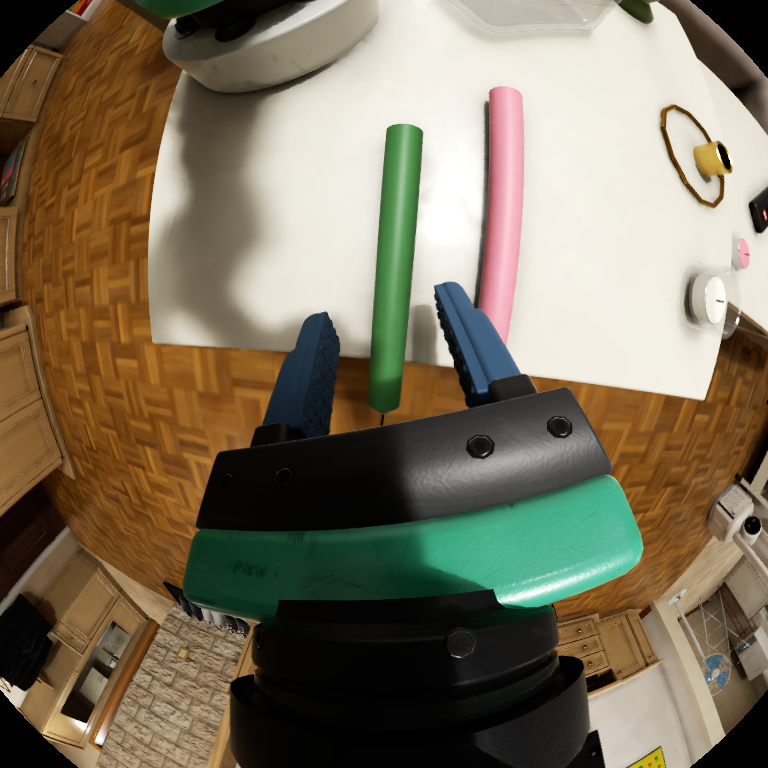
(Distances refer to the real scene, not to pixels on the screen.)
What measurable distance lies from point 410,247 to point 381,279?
0.022 m

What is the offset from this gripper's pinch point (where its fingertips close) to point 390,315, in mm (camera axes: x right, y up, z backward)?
(3, 6, -25)

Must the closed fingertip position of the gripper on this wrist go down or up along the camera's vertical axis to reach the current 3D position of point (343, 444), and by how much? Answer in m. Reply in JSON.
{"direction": "down", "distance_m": 0.039}

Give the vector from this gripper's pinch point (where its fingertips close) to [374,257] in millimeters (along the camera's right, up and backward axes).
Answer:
(-5, 41, -32)

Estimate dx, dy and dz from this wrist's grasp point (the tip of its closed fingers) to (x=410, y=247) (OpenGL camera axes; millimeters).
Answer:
(13, 39, -15)

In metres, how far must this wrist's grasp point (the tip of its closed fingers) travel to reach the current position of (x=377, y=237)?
0.059

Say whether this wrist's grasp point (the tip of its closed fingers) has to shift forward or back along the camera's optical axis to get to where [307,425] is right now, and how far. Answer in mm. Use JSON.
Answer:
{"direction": "back", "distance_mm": 44}

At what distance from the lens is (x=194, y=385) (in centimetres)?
69.2

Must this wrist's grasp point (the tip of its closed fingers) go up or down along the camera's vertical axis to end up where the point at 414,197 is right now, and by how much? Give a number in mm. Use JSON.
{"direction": "up", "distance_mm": 63}

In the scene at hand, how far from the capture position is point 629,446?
681 millimetres

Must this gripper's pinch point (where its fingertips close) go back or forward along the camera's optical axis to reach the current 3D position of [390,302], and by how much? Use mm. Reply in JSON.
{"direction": "forward", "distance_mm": 23}

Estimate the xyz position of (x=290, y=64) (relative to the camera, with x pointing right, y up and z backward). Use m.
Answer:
(-0.054, 0.185, -0.092)

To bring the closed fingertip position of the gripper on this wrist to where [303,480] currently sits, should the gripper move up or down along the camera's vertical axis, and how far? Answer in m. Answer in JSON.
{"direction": "down", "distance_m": 0.045}

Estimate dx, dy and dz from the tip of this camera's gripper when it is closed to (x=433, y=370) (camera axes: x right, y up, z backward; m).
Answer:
(0.108, 0.002, -0.521)

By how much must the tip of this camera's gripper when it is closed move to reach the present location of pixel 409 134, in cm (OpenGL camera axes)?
(1.2, 9.5, 0.9)

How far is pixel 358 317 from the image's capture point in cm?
16.3

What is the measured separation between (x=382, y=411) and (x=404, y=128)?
15.2 centimetres

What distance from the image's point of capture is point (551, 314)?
15.4cm

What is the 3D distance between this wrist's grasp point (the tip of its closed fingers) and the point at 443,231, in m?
0.068

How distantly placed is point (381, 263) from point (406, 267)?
12 millimetres
